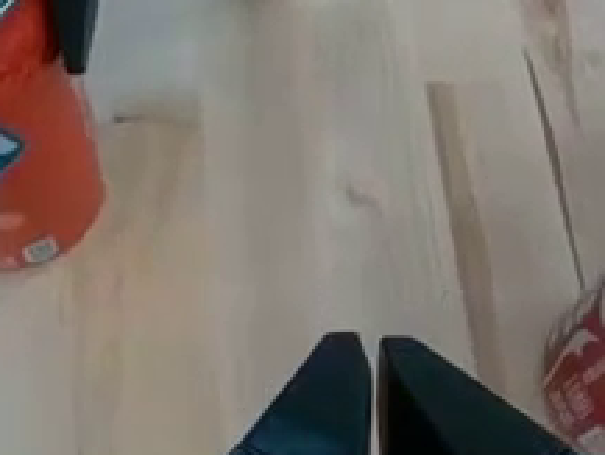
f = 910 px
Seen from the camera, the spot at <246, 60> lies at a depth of 356 mm.
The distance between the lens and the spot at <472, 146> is 348 mm.
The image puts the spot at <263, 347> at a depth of 306 mm.
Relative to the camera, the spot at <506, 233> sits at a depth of 333 mm.
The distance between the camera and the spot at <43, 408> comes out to 291 mm.
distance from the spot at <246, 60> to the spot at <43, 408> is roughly 153 mm
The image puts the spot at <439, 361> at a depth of 97 mm.
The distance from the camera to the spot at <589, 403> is 272 mm.
